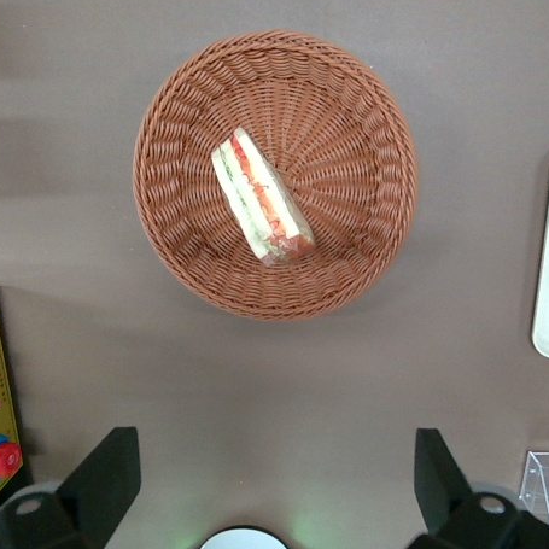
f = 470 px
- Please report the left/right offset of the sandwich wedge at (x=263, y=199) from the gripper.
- 0.035 m left
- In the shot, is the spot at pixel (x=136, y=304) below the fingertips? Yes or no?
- No
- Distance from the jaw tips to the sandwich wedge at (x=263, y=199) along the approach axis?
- 0.297 m
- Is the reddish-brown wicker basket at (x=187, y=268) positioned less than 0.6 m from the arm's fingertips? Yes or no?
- Yes
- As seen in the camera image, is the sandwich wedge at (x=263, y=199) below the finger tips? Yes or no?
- No
